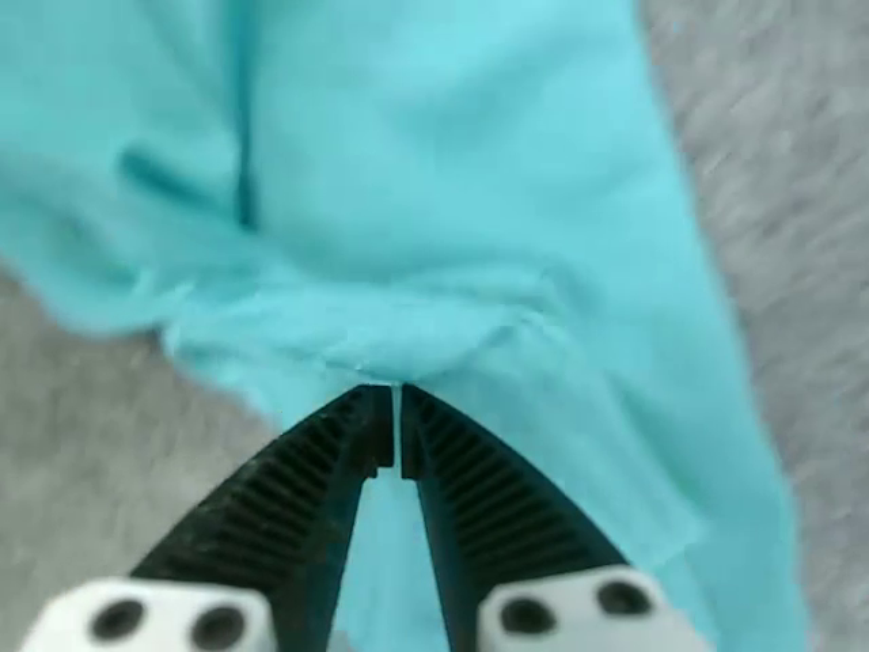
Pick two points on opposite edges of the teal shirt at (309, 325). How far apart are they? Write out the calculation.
Real size: about 16.2 cm
Opposite edges: (68, 325), (737, 325)
Size in the image = 737 - 68 = 669 px
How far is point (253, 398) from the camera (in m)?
0.156
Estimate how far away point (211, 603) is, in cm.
7.3
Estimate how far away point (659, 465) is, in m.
0.159
